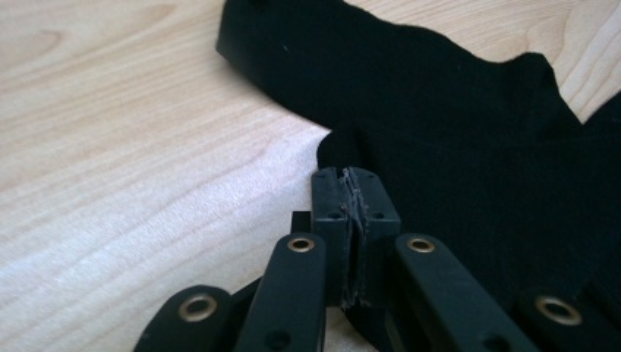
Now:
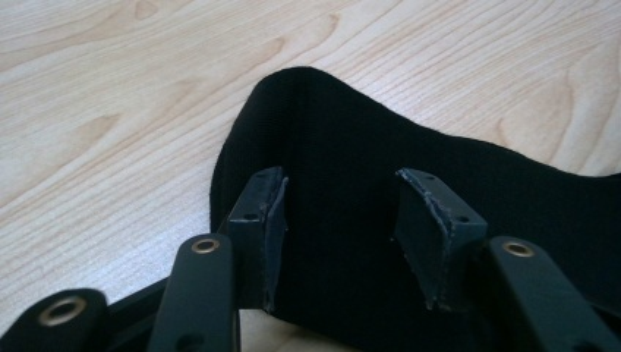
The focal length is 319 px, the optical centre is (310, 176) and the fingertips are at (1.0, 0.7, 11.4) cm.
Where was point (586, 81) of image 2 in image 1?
[539, 38]
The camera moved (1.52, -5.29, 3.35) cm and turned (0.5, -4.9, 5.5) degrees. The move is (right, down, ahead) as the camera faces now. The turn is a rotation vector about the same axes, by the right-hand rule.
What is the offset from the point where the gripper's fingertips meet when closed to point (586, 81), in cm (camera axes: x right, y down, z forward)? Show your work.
Same point in image 1: (539, 38)
Lens distortion: small
Without the rotation = (539, 38) rotated by (-0.5, 4.9, -5.5) degrees = (566, 8)
Disparity in y = 8 − 81 = -73 px
Pixels from centre = 8 − 176 = -168 px
Depth = (focal length × move down − pixels from centre × move ahead) / disparity = (319 × (-5.29) − (-168) × 3.35) / (-73) = (-1687.51 − (-562.8)) / (-73) = -1124.71 / (-73) = 15.4 cm
Right of the camera = (x − centre x) × depth / focal length = (586 − 310) × 15.4 / 319 = 13.3 cm
Down from the camera = (y − centre y) × depth / focal length = (81 − 176) × 15.4 / 319 = -4.6 cm
From the fingertips = (right, down, depth) − fingertips = (13.3, -4.6, 15.4) − (1.0, 0.7, 11.4) = (12.3, -5.3, 4.0) cm
Would the fingertips close on that exact spot? no
